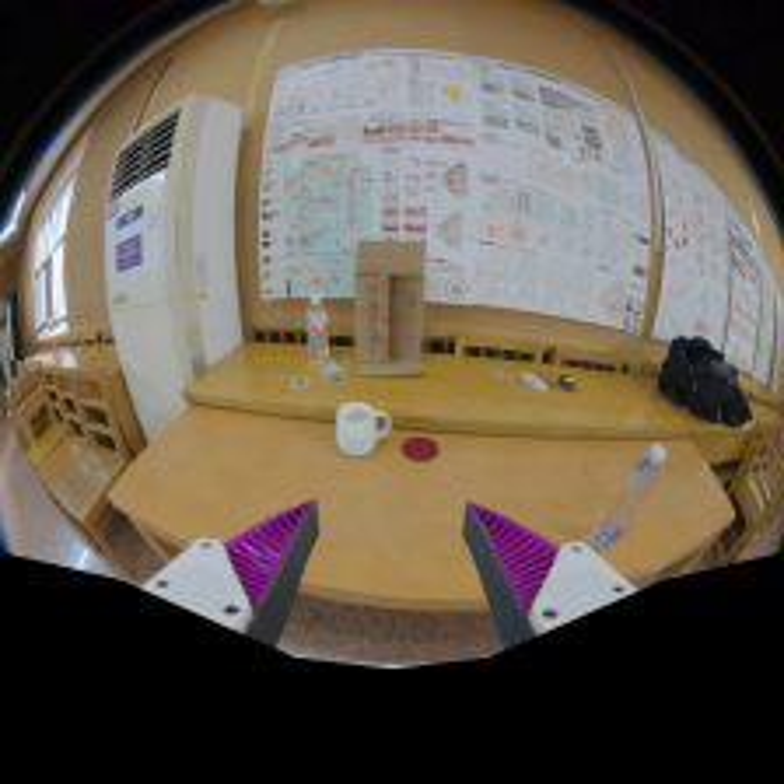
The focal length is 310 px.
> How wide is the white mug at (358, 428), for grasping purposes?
It's about 11 cm across.
